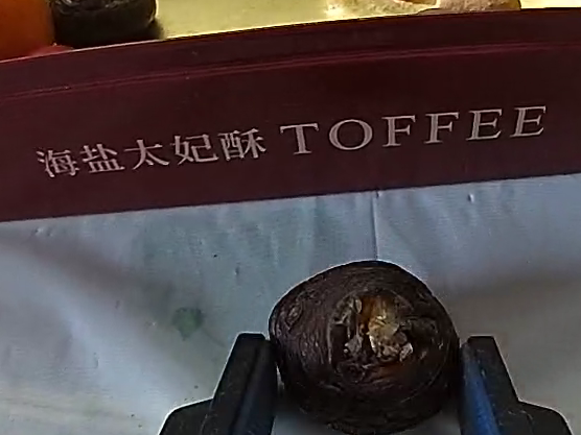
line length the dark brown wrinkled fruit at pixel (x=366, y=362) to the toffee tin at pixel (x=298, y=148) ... 5.6 cm
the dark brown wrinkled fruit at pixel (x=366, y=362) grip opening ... 3.3 cm
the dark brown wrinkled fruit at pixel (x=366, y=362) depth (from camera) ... 10.9 cm
